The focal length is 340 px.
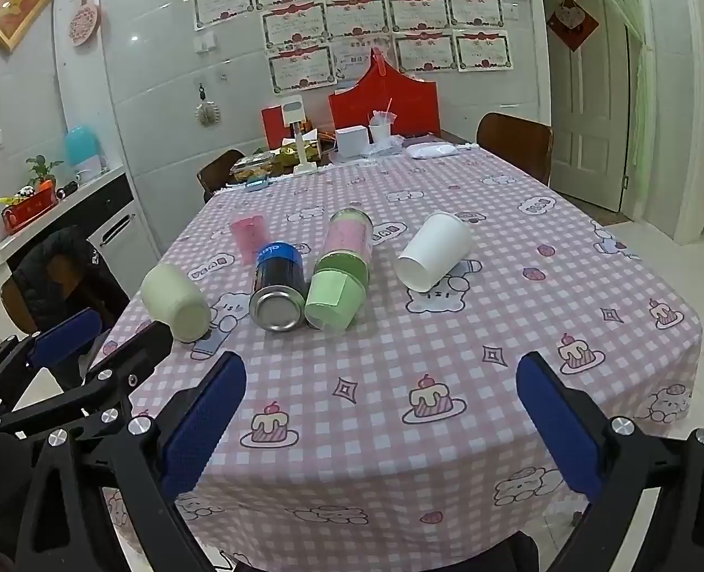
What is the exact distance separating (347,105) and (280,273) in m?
1.023

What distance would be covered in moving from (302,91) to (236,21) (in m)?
0.470

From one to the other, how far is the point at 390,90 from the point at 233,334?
110.2 centimetres

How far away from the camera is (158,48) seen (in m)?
1.085

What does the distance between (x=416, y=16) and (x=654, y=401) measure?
1.559 m

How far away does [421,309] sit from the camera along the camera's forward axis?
38.3cm

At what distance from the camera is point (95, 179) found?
3.945ft

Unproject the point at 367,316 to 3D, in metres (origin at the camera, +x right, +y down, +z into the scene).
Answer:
(0.018, 0.035, 0.393)

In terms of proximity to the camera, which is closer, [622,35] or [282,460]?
[282,460]

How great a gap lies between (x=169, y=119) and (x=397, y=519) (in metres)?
1.682

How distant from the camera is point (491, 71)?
49.27 inches

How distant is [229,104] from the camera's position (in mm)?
1284

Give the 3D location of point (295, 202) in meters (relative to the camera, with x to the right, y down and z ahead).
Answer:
(-0.131, -0.191, 0.761)

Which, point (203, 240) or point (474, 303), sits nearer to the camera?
point (474, 303)

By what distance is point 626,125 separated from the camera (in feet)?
4.953

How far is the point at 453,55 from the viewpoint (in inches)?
47.73

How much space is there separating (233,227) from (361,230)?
0.755 feet

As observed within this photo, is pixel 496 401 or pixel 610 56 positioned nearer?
pixel 496 401

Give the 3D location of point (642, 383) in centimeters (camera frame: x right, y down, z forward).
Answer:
(27.3, 10.2, 22.6)

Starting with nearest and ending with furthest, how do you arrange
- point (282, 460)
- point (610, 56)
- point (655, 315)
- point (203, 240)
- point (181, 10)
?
1. point (282, 460)
2. point (655, 315)
3. point (203, 240)
4. point (181, 10)
5. point (610, 56)

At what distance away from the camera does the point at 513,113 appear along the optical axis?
1365mm

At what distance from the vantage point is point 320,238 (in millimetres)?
583

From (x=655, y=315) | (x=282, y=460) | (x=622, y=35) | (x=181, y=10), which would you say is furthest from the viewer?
(x=622, y=35)
